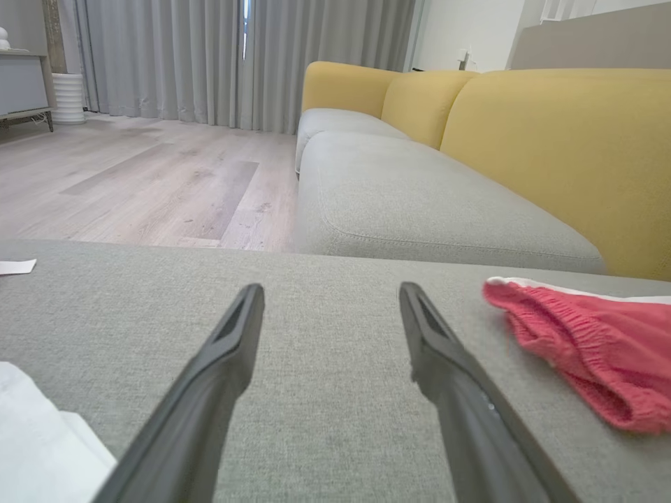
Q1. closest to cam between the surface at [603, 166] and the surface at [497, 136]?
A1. the surface at [603, 166]

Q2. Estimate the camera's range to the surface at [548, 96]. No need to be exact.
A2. roughly 920 mm

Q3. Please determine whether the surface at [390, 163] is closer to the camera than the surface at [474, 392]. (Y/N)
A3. N

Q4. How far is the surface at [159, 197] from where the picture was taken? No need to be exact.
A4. roughly 1480 mm

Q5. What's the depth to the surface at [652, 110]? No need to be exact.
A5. roughly 632 mm

